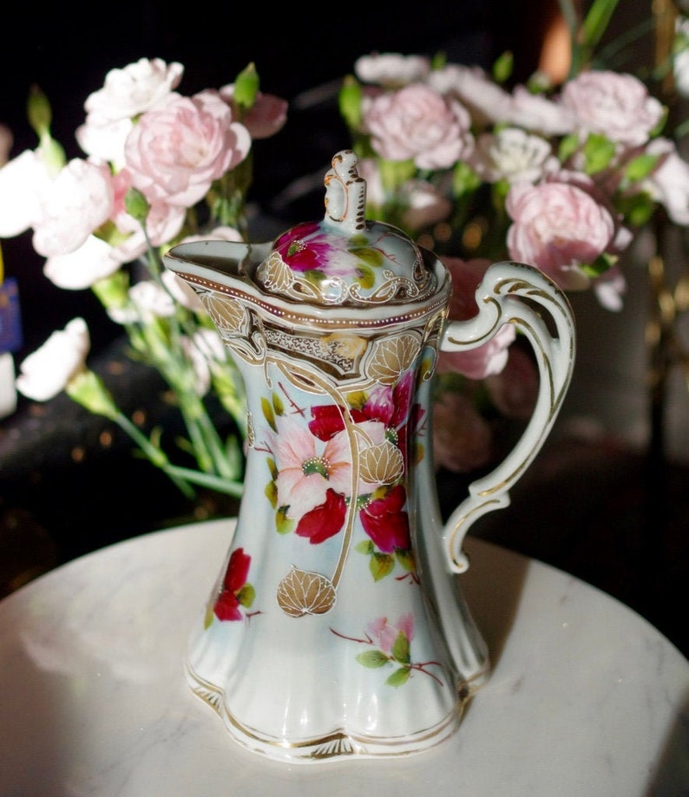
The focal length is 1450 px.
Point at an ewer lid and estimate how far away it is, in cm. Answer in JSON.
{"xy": [346, 252], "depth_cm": 53.8}
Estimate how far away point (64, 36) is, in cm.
73.4
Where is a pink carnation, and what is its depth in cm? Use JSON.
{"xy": [557, 230], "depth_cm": 67.5}
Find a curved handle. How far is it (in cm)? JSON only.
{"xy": [554, 373], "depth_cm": 56.3}
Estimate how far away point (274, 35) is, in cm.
83.9
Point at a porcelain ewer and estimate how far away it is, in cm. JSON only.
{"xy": [351, 484], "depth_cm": 55.7}
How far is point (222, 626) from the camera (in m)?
0.596
